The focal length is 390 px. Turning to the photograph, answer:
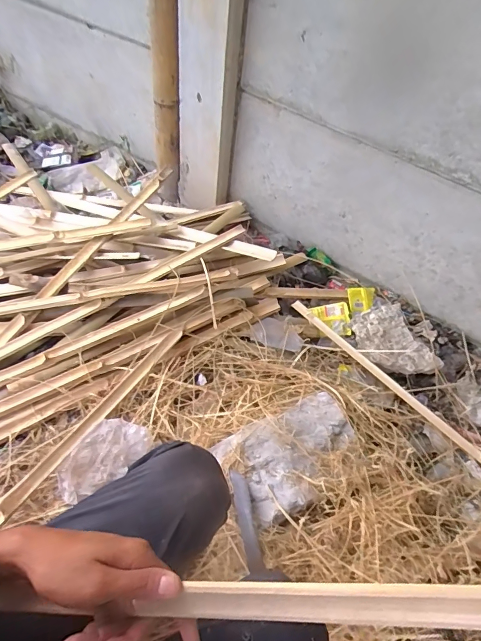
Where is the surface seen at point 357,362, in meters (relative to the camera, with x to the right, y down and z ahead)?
(0.319, 0.115, 1.080)

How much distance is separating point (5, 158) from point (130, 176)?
426 mm

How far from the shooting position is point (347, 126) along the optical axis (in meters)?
1.015

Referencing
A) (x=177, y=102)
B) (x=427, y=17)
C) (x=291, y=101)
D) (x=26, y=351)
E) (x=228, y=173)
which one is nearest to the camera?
(x=427, y=17)

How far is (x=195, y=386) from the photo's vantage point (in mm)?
947

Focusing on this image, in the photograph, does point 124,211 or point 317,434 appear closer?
point 317,434

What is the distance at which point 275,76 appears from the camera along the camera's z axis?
3.364ft

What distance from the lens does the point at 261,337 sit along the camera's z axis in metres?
1.098

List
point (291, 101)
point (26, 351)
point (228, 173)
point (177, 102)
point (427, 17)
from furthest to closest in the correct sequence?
point (228, 173)
point (177, 102)
point (291, 101)
point (26, 351)
point (427, 17)

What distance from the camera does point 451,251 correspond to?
40.97 inches

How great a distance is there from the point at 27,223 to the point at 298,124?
0.833m

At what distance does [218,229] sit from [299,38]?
20.66 inches

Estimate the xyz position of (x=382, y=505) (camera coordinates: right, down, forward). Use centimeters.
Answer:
(27.7, 35.9, 76.8)

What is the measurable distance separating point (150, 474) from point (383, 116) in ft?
3.113

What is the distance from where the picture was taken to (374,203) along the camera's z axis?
1.076m

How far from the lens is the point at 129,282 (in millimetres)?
1034

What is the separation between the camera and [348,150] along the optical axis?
105.1 centimetres

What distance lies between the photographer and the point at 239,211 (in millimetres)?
1254

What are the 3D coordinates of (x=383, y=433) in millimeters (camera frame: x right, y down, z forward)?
(333, 262, 919)

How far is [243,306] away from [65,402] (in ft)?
1.641

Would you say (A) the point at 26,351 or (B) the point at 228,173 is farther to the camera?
(B) the point at 228,173

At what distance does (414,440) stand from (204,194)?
0.989 metres
